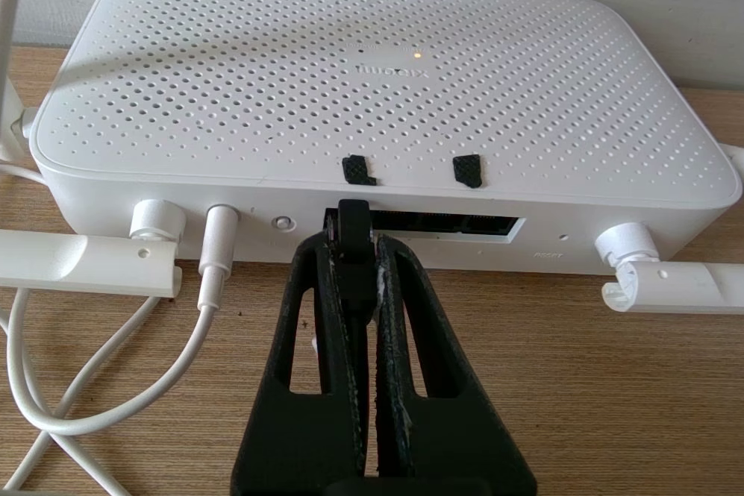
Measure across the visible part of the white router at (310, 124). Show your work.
True size ~ 19.8 cm
Opposite edges: (40, 114), (716, 140)
Apparent size = sqrt((716 - 40)**2 + (140 - 114)**2) = 676 px
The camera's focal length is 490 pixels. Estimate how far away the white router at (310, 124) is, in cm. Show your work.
Distance = focal length * true size / apparent size = 490 * 19.8 / 676 = 14.4 cm
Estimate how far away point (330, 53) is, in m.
0.155
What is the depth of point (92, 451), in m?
0.115
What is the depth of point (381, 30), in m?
0.166
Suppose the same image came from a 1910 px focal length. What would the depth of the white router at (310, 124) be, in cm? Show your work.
Distance = focal length * true size / apparent size = 1910 * 19.8 / 676 = 55.9 cm
